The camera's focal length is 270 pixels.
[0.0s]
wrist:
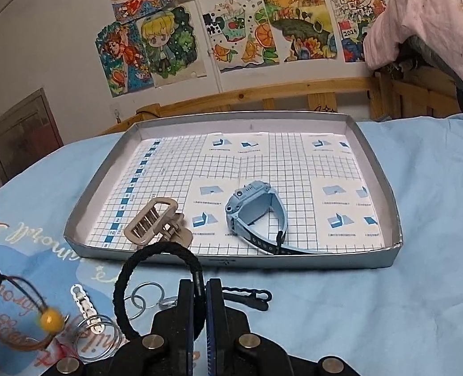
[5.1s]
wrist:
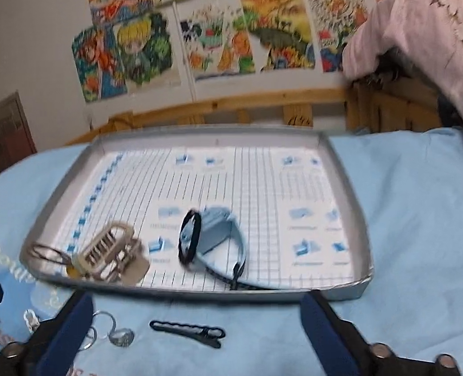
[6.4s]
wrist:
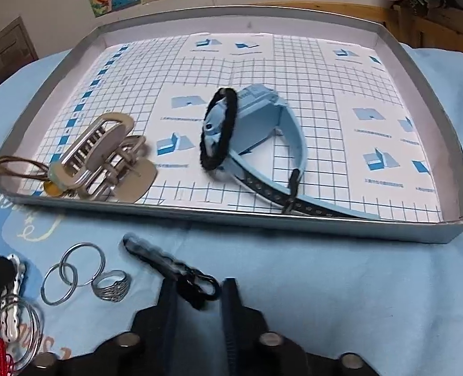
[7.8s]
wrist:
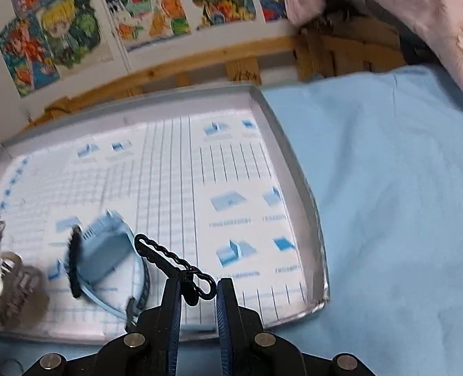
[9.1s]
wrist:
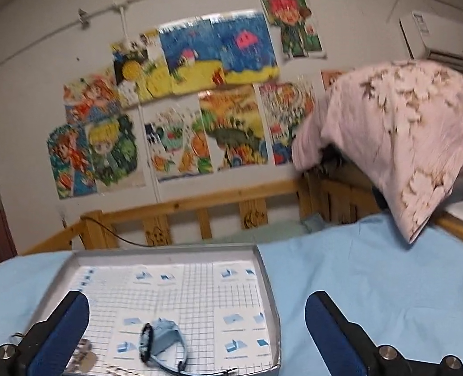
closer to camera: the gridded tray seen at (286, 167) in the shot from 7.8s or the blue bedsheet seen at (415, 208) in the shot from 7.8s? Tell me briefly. The closer one is the blue bedsheet.
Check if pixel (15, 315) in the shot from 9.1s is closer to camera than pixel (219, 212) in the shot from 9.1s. yes
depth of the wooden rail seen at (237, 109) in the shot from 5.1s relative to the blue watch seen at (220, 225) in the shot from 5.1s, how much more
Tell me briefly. Depth difference is 863mm.
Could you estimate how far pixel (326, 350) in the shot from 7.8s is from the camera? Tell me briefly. 128mm from the camera.
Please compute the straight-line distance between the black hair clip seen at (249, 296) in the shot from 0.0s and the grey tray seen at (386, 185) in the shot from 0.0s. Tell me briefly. Straight line: 189mm.
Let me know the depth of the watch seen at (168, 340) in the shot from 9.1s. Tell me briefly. I'd estimate 300mm.
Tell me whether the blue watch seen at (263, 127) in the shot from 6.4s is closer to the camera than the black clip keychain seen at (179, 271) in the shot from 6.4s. no
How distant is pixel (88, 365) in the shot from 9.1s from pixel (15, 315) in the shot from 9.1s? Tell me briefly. Straight line: 183mm.
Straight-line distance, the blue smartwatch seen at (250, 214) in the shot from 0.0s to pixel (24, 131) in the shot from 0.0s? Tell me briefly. Around 1902mm, point to point.
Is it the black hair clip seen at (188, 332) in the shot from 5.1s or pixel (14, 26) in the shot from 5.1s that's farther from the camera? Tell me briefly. Pixel (14, 26) in the shot from 5.1s.
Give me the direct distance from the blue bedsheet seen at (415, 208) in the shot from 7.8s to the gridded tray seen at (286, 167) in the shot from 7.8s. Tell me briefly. Around 110mm.
